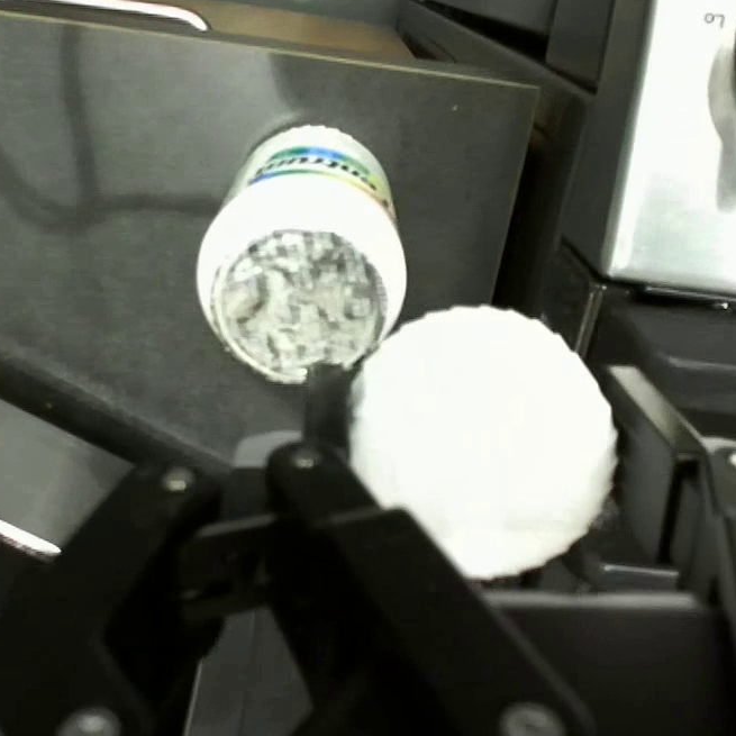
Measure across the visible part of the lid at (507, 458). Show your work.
True size ≈ 5.4 cm
Endpoints: (388, 338), (583, 534)
Size in the image = sqrt((583 - 388)^2 + (534 - 338)^2) = 276 px
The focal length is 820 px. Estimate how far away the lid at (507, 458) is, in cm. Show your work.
Distance from the camera = focal length * true size / size in the image = 820 * 5.4 / 276 = 16.0 cm
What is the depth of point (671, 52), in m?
0.210
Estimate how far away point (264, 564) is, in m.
0.117
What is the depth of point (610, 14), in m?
0.239
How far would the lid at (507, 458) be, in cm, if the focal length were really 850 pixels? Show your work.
Distance from the camera = focal length * true size / size in the image = 850 * 5.4 / 276 = 16.6 cm
